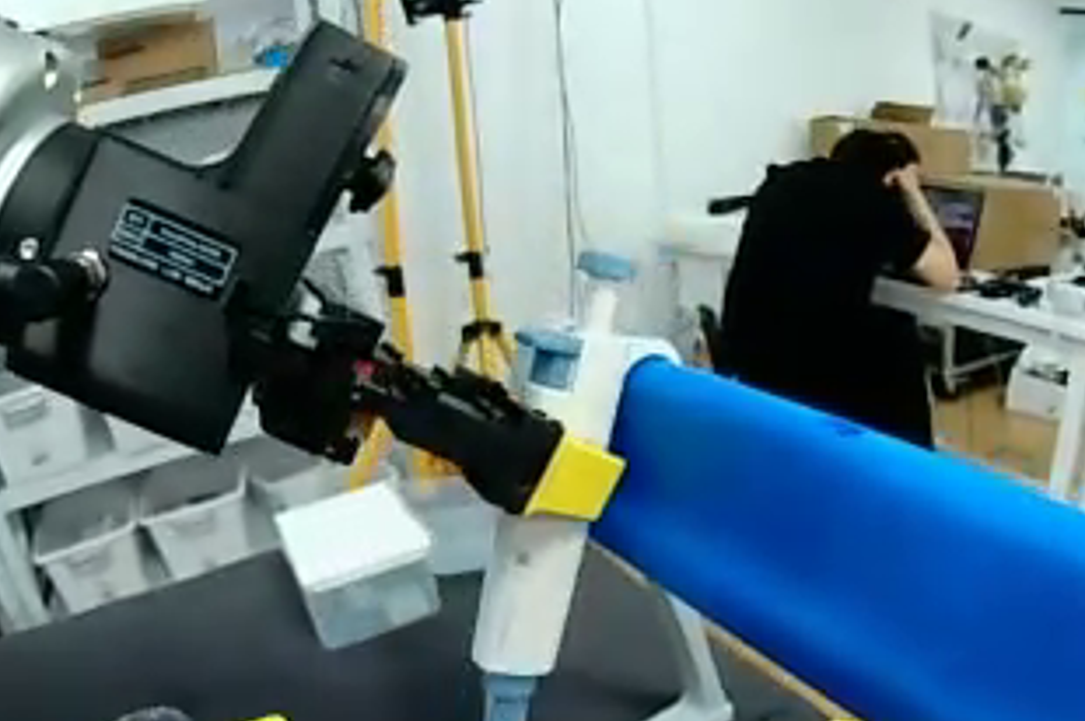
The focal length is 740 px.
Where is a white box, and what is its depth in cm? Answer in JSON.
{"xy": [355, 547], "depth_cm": 55.4}
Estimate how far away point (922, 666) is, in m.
0.158
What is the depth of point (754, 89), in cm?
276.8
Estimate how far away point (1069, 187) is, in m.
4.228
